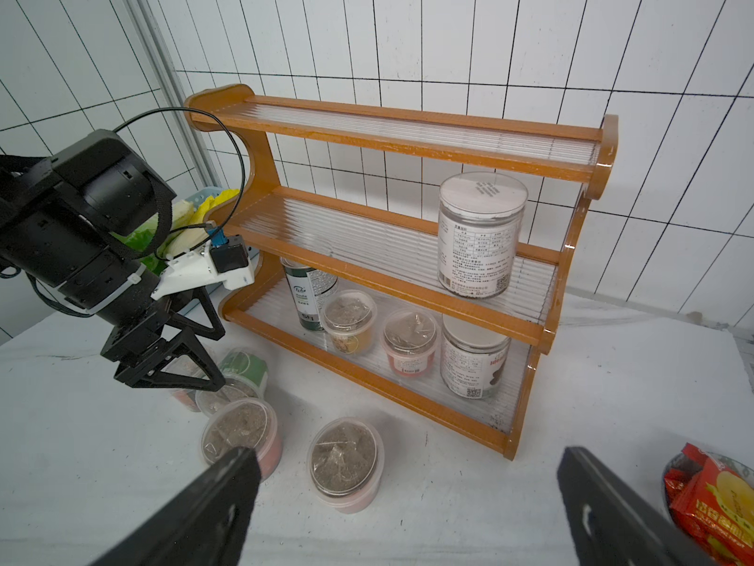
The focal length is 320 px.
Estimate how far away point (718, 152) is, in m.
0.41
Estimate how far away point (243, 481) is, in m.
0.09
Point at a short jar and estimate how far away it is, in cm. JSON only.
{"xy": [482, 199], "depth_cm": 29.6}
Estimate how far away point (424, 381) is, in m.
0.44
